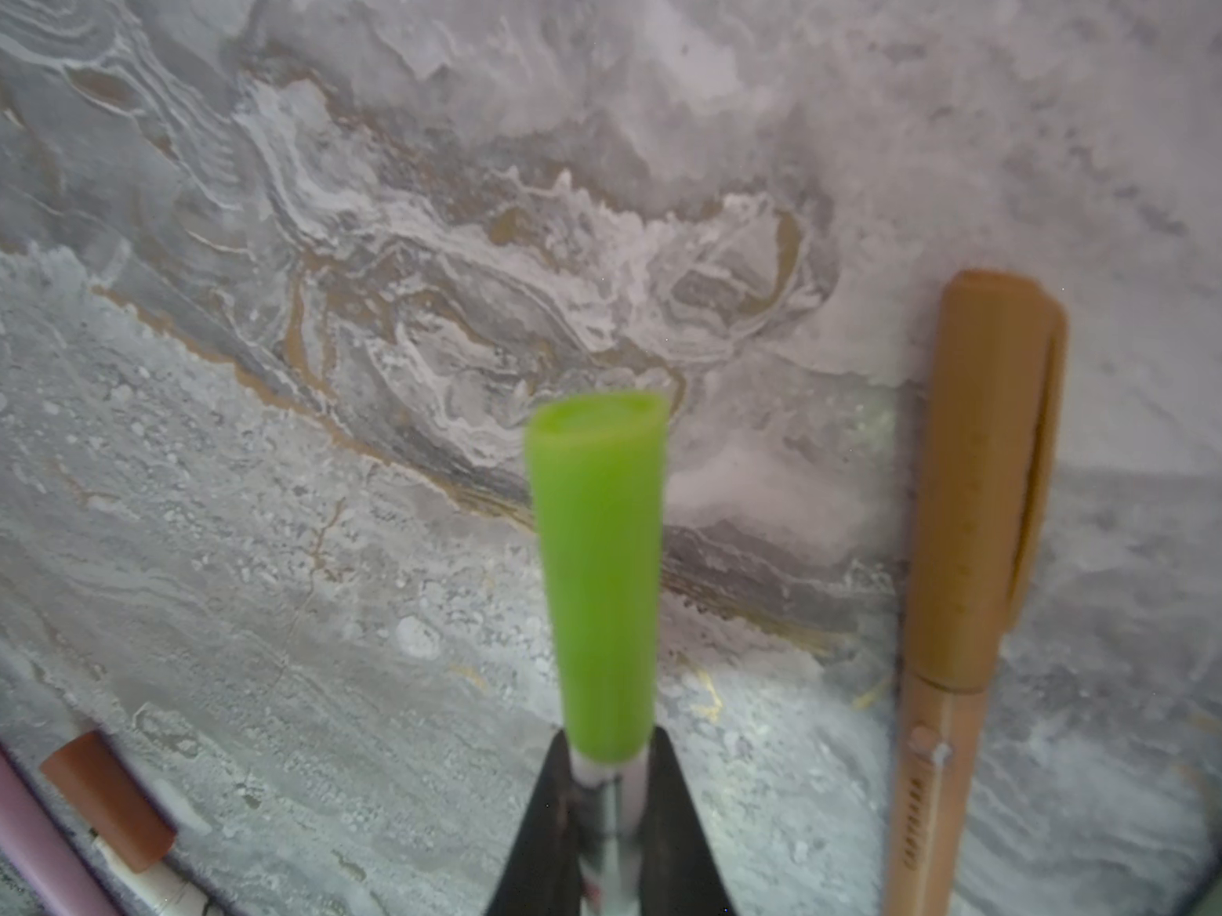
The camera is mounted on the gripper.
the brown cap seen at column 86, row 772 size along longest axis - 4.2 cm
